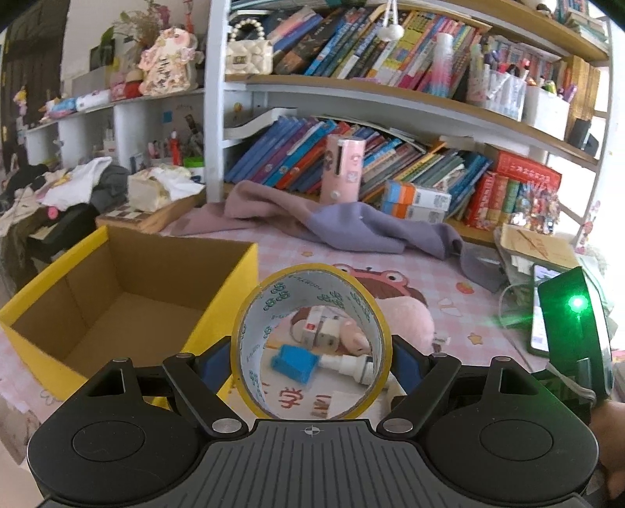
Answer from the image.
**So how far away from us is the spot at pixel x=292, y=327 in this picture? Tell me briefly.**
Around 375 mm.

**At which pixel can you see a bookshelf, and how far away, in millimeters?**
x=391, y=98, 555 mm

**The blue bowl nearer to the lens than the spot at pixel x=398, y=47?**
I can't see the blue bowl here.

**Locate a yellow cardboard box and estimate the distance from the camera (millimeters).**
x=219, y=324, 234 mm

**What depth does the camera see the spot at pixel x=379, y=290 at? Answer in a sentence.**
The spot at pixel x=379, y=290 sits about 463 mm away.

